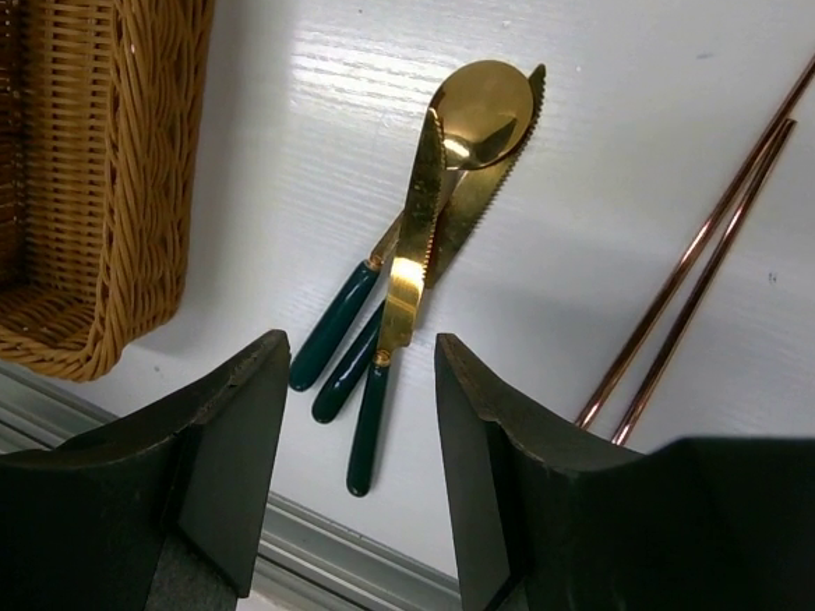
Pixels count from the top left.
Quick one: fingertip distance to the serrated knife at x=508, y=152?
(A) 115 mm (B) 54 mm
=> (A) 115 mm
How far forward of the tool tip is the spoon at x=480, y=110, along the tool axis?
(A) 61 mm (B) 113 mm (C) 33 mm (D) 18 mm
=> (B) 113 mm
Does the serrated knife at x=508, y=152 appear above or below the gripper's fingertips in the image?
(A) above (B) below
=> (A) above
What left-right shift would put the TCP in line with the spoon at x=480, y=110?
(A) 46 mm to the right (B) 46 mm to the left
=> (A) 46 mm to the right
